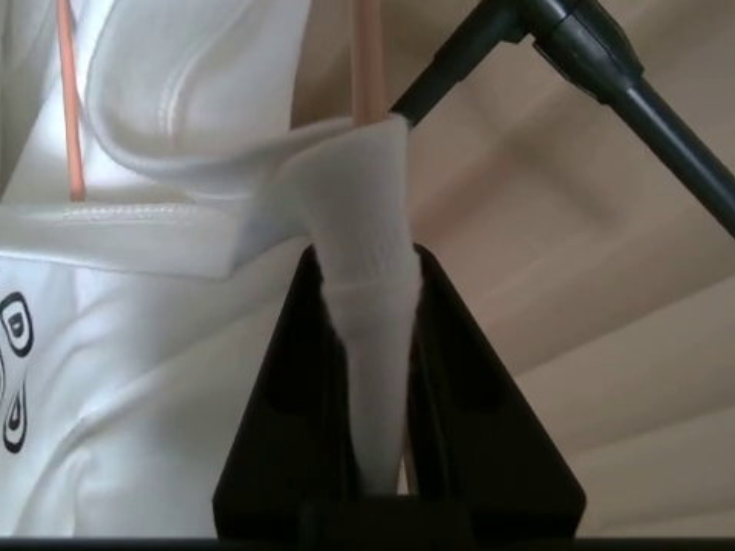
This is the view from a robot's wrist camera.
Is the camera more than 45cm away from the spot at column 692, row 476? Write 1 for yes and 0 for no.
1

By what amount is the spot at column 705, row 521 deeper than the spot at column 480, row 279? Answer in centimetres. Roughly is fine.
approx. 13cm

Find the distance between the spot at column 622, row 279 and the camera. Answer in centimetres. Roughly is fine.
approx. 59cm

Depth reading at the spot at column 734, row 467? Answer in centimetres. Roughly is fine.
approx. 70cm

Give the depth of the spot at column 705, row 461 relative to the camera. Answer in centimetres. Roughly is fine.
approx. 72cm

For the log: distance between the spot at column 705, row 521 and the spot at column 705, row 461? Answer in centimetres. Roughly is fine.
approx. 16cm

Between the spot at column 622, row 279 and the spot at column 692, row 476, what's the distance? Answer in centimetres. Roughly is fine.
approx. 38cm

